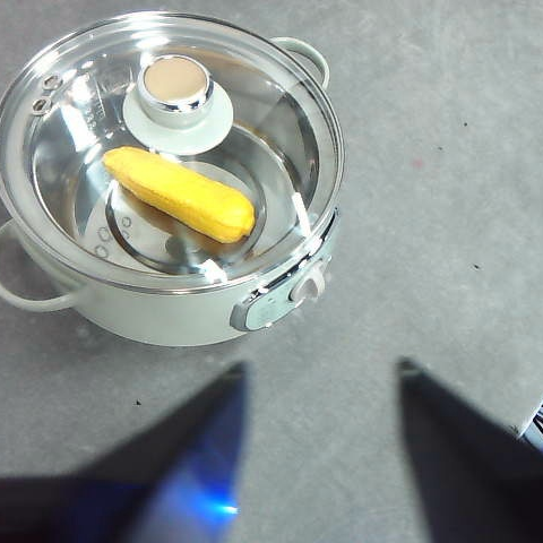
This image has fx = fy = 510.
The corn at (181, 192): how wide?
40 millimetres
